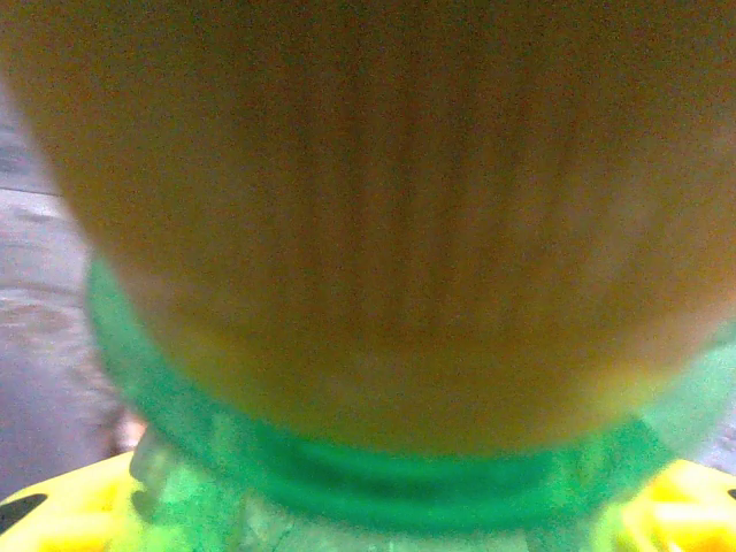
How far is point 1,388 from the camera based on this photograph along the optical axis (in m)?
0.389

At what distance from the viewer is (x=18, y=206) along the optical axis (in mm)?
462

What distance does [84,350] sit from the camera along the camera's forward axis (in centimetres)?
44.0

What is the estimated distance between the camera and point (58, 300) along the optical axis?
1.461ft

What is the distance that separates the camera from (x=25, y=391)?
15.65 inches

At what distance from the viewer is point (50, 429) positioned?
396mm

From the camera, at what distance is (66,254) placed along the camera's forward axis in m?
0.469

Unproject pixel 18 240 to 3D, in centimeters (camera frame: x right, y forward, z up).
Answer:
(-35.5, 44.7, 3.6)

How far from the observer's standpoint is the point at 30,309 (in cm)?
42.7

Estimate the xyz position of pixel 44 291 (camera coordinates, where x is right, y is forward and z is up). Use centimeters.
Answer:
(-32.6, 44.1, -1.5)

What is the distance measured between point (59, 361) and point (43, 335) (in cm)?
3.0
